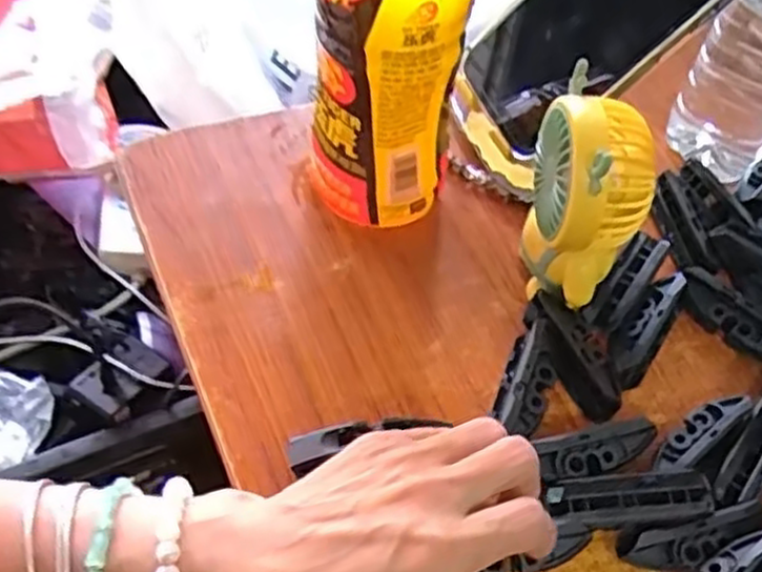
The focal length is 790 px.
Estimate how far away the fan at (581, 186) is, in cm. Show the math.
Edge pixels: (584, 62), (547, 291)
Real span ≈ 11.0 cm
Span in pixels = √((584 − 547)² + (291 − 62)²) = 232 px
Distance from the camera = focal length × real span ÷ span in pixels = 790 × 11.0 ÷ 232 = 37.5 cm
